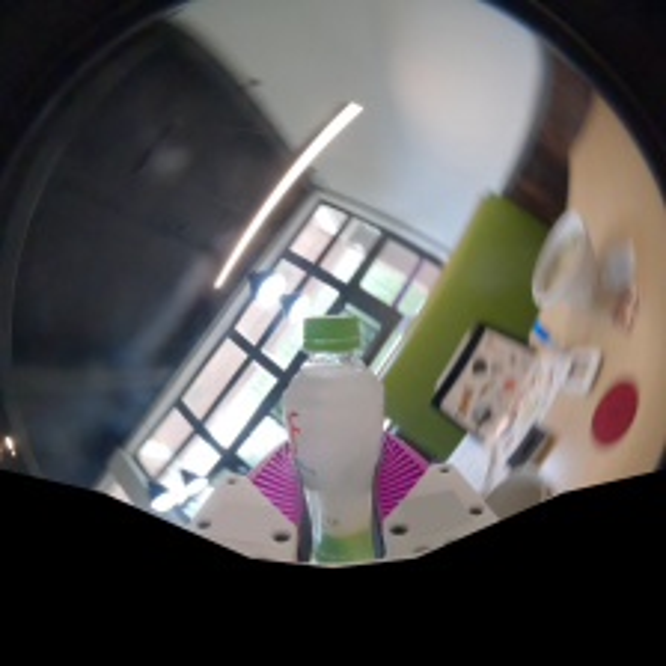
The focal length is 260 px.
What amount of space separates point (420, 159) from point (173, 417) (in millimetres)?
4531

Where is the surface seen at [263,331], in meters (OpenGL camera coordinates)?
(-1.002, 0.011, -3.622)

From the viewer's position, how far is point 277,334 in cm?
357.5

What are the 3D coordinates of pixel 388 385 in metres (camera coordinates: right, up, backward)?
(0.248, -0.240, -1.152)

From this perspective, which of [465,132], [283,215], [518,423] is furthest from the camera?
[283,215]

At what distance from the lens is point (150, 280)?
8.299 ft

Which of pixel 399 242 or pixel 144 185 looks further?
pixel 399 242

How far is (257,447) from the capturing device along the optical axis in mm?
3124

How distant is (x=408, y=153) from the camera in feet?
5.61

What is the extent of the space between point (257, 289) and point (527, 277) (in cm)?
218.0

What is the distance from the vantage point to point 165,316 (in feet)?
9.69

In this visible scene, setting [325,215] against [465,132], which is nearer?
[465,132]

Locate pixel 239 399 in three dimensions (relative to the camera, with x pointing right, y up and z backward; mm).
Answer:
(-1309, -940, -3376)

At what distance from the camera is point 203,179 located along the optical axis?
242.8 centimetres

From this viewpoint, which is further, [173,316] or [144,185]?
[173,316]

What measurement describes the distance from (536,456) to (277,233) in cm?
437.8

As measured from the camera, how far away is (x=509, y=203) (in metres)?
1.13

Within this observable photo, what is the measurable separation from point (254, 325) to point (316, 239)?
5.540ft

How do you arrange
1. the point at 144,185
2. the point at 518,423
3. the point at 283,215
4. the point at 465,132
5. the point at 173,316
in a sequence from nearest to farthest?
1. the point at 518,423
2. the point at 465,132
3. the point at 144,185
4. the point at 173,316
5. the point at 283,215

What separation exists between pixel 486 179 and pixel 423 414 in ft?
5.45

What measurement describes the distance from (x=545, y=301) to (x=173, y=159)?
3.24 metres

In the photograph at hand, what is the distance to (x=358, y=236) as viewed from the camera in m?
3.88

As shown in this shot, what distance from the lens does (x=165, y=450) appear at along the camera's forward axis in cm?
315.7
